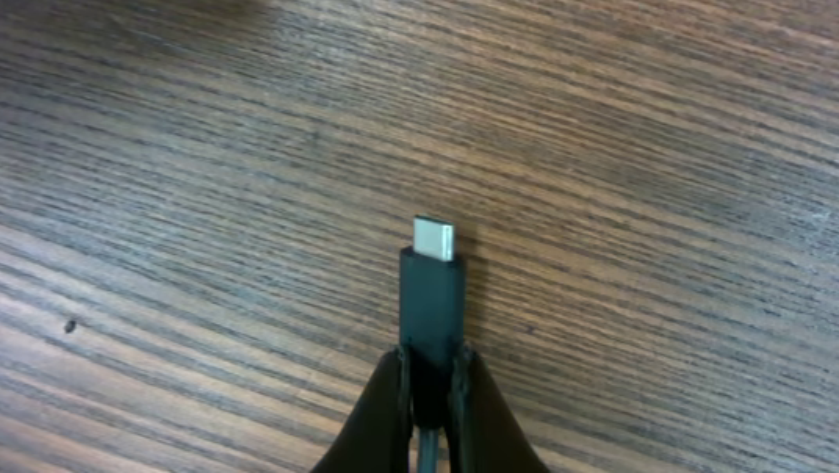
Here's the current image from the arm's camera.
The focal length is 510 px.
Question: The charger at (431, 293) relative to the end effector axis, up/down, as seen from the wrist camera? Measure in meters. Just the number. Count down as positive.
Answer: -0.017

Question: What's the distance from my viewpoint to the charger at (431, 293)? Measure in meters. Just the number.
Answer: 0.090

